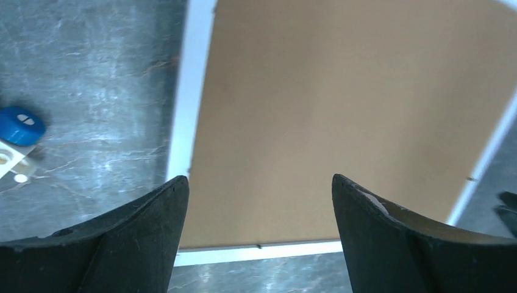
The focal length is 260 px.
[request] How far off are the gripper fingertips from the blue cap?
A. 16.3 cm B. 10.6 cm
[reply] A
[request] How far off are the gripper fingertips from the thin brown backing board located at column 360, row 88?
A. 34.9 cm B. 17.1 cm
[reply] B
